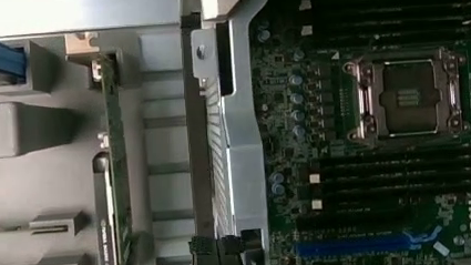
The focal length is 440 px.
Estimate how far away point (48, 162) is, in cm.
36.1
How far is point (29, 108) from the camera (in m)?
0.248
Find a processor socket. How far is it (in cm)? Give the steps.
Pixel: (407, 91)
Endpoints: (357, 101), (459, 93)
Span in the image = √((459 - 357)² + (101 - 93)²) = 102 px
True span ≈ 8.5 cm
Distance from the camera = focal length · true span / span in the image = 440 · 8.5 / 102 = 36.7 cm
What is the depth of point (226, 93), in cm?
22.1
